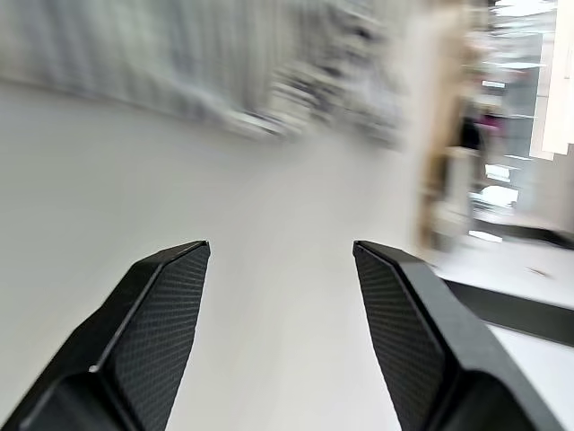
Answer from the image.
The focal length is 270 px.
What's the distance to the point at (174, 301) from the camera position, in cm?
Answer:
7.5 cm
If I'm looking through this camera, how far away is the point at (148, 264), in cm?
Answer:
7.4 cm
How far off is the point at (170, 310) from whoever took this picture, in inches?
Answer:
2.9 in
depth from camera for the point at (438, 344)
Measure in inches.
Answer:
2.2 in
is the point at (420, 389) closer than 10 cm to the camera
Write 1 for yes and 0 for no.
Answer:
1
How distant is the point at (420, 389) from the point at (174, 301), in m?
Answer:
0.064 m
